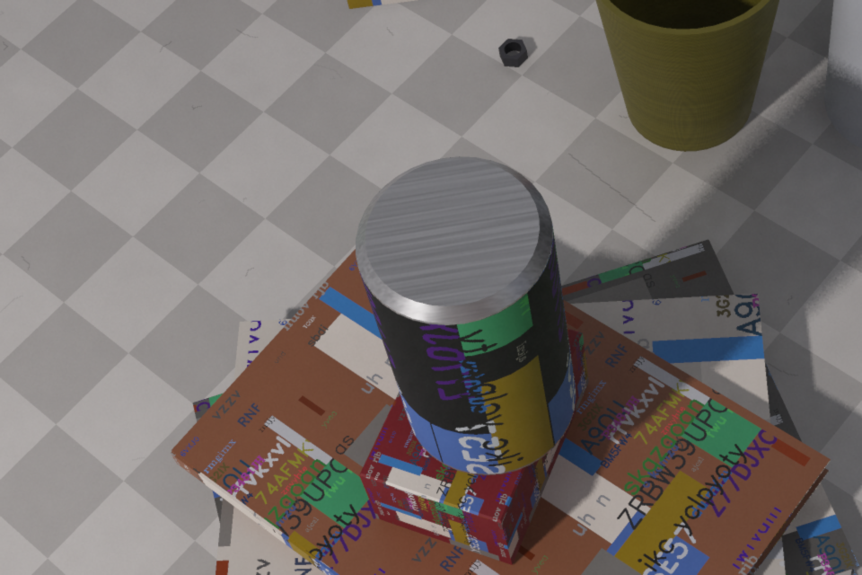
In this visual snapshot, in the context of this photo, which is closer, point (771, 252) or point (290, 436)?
point (290, 436)

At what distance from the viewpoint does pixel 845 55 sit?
74.0 cm

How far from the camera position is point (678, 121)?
768mm

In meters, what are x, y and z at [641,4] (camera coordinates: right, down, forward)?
(0.101, -0.135, 0.787)

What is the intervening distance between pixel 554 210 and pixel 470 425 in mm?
219

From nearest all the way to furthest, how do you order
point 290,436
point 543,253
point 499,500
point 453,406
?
point 543,253 → point 453,406 → point 499,500 → point 290,436

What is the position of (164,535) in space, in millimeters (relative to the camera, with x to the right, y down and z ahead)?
(-117, 109, 724)

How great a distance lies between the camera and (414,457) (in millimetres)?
636

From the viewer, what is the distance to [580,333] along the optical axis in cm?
65.5

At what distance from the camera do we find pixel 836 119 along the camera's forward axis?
782mm

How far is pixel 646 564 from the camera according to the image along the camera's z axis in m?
0.645

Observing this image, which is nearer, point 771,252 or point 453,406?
point 453,406

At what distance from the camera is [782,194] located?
0.772 m

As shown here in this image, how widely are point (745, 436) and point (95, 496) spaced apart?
0.289 m

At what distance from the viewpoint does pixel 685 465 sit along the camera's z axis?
66.5cm

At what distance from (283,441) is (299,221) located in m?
0.144

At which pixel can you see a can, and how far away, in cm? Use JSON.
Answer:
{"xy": [470, 312], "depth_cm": 52.7}

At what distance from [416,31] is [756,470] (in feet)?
1.039
